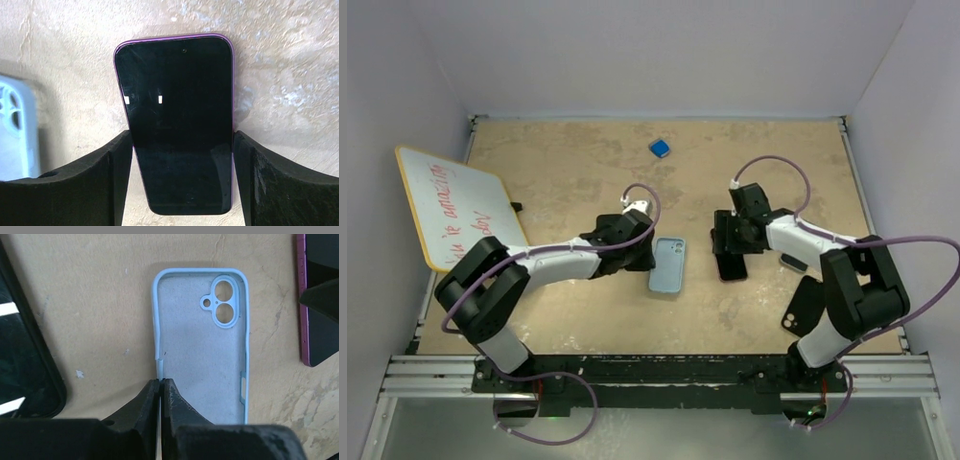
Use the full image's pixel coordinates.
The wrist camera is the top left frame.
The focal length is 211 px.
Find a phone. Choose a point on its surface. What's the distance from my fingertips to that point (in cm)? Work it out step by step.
Where the fingertips would meet: at (183, 135), depth ≈ 15.0 cm
Phone: at (180, 115), depth ≈ 13.5 cm
Forward = object depth − fingertip depth = 13.5 − 15.0 = -1.5 cm
Right of the fingertips ≈ -0.2 cm
Down from the fingertips ≈ -1.4 cm
Total distance = √(forward² + right² + down²) = √((-1.5)² + (-0.2)² + (-1.4)²) = 2.1 cm
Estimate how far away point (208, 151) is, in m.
0.15
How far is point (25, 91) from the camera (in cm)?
14.3
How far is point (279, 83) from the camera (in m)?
0.13
